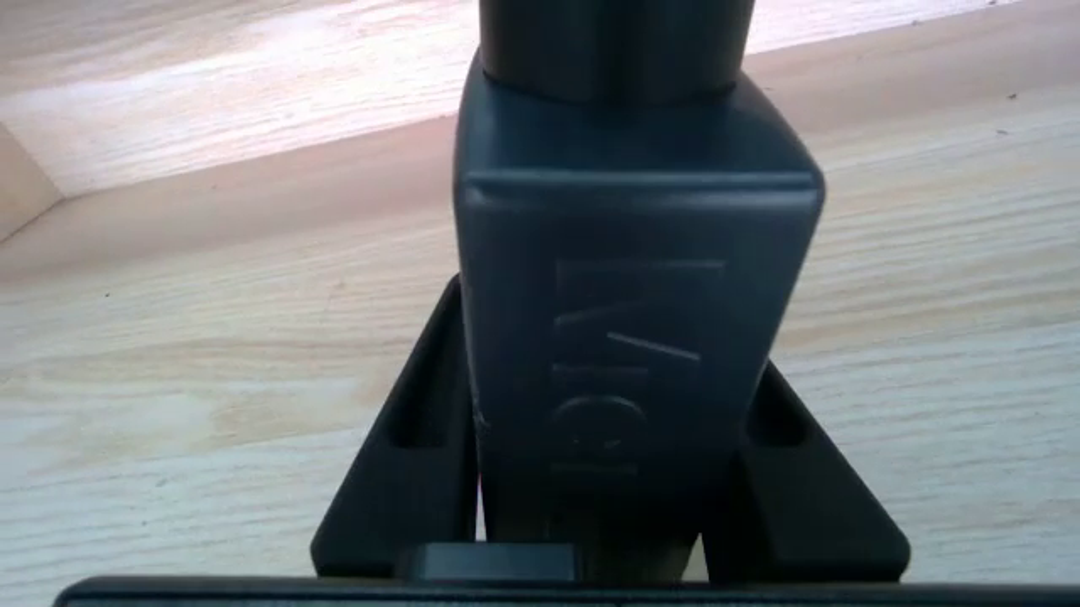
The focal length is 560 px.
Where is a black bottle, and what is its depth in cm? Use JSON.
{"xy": [638, 186], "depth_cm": 5.1}
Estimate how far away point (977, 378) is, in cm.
15.8
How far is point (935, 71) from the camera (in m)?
0.306
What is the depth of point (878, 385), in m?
0.163
